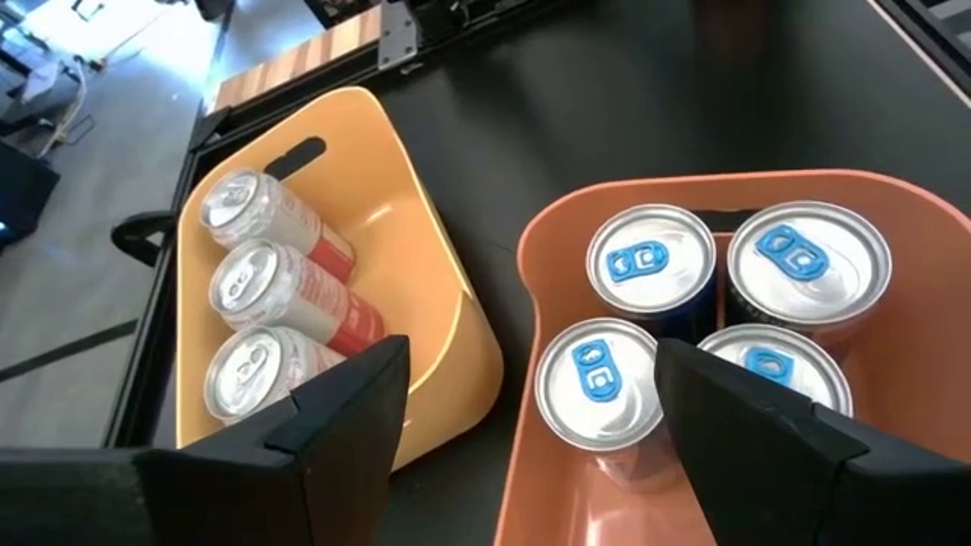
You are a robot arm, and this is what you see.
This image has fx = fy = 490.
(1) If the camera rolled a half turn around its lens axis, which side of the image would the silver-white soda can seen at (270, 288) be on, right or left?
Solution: Right
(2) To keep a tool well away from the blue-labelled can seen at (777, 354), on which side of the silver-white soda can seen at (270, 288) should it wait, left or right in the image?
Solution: Left
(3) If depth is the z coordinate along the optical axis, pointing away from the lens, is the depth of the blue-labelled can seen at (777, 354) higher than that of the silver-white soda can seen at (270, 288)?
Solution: No
